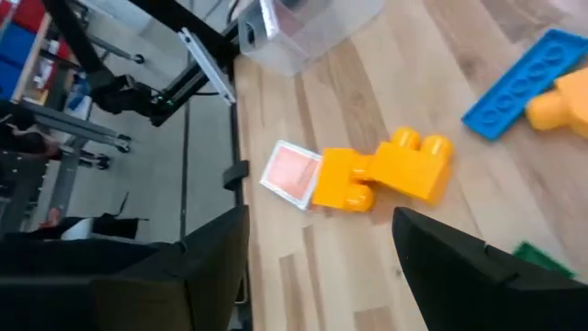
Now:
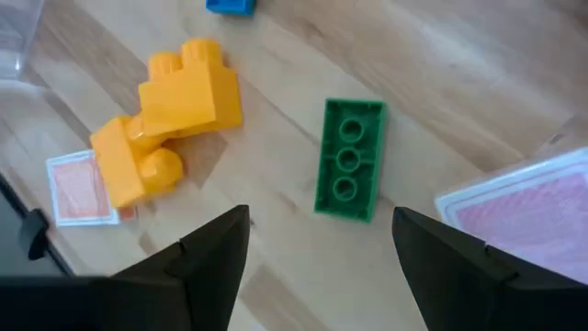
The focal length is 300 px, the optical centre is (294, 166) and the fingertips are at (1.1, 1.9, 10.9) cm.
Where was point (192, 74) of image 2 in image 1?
[425, 161]
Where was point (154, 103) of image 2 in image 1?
[386, 159]
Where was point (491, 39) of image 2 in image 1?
out of view
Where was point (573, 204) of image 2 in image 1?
out of view
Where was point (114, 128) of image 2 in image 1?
[346, 155]
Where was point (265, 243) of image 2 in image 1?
[400, 289]
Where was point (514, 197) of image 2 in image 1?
out of view
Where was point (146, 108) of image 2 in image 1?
[377, 159]
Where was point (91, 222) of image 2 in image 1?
[285, 196]
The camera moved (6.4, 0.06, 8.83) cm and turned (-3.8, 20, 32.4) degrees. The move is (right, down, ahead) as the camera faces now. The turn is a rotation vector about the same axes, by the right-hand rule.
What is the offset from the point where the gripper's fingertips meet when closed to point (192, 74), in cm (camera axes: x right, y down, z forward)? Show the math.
In image 1: (425, 161)
Lens distortion: small
Corrected for the turn = (425, 161) rotated by (3.8, -20, -32.4) degrees = (292, 106)
Shift in x = 292 - 192 = 100 px
Pixels from centre = 292 - 294 = -2 px
Depth = (focal length * move right - pixels from centre * move ahead) / shift = (300 * 6.4 - (-2) * 8.83) / 100 = (1920 - (-17.66)) / 100 = 1937.66 / 100 = 19.4 cm
Right of the camera = (x - centre x) * depth / focal length = (192 - 294) * 19.4 / 300 = -6.6 cm
Down from the camera = (y - centre y) * depth / focal length = (74 - 166) * 19.4 / 300 = -5.9 cm
Offset = (right, down, depth) - fingertips = (-6.6, -5.9, 19.4) - (1.1, 1.9, 10.9) = (-7.7, -7.8, 8.5) cm
Between the fingers? no
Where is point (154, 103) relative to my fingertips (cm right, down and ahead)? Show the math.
In image 1: (386, 159)
Lens distortion: small
Corrected for the turn = (386, 159) rotated by (3.8, -20, -32.4) degrees = (261, 122)
Shift in x = 261 - 154 = 107 px
Pixels from centre = 261 - 294 = -33 px
Depth = (focal length * move right - pixels from centre * move ahead) / shift = (300 * 6.4 - (-33) * 8.83) / 107 = (1920 - (-291.39)) / 107 = 2211.39 / 107 = 20.7 cm
Right of the camera = (x - centre x) * depth / focal length = (154 - 294) * 20.7 / 300 = -9.7 cm
Down from the camera = (y - centre y) * depth / focal length = (103 - 166) * 20.7 / 300 = -4.3 cm
Offset = (right, down, depth) - fingertips = (-9.7, -4.3, 20.7) - (1.1, 1.9, 10.9) = (-10.8, -6.2, 9.8) cm
Between the fingers? no
